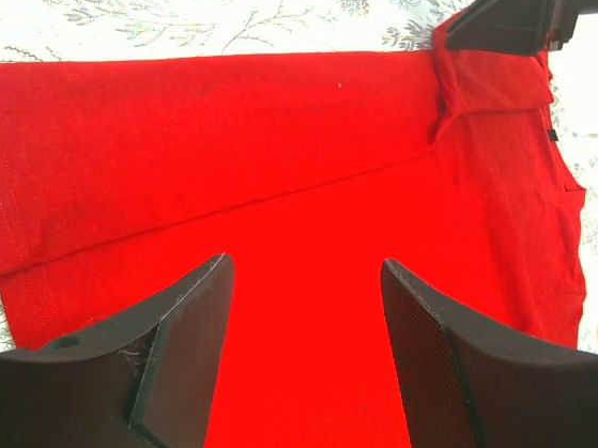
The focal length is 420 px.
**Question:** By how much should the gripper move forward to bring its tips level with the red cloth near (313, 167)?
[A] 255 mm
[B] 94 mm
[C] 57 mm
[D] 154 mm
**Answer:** [D]

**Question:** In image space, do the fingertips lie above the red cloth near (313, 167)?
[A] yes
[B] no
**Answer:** [B]

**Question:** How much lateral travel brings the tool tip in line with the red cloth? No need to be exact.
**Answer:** Right 6 mm.

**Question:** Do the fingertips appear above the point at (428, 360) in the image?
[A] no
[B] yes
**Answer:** [B]

